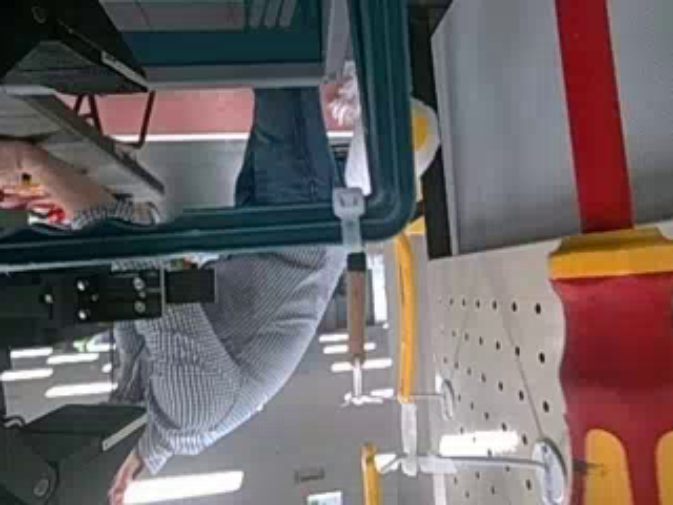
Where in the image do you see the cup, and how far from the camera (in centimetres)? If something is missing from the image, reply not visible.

not visible

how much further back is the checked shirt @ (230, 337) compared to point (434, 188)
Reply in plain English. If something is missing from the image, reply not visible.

It's 47.3 cm deeper.

